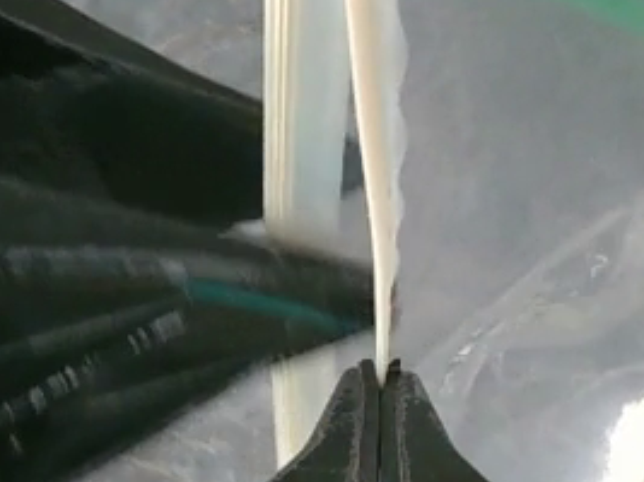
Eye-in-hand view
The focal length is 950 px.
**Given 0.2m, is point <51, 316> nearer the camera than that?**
yep

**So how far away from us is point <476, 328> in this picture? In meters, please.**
0.326

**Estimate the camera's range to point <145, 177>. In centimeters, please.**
19.9

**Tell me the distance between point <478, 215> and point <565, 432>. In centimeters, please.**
8.3

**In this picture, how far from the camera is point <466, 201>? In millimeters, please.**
315

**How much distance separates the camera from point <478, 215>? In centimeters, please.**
31.7

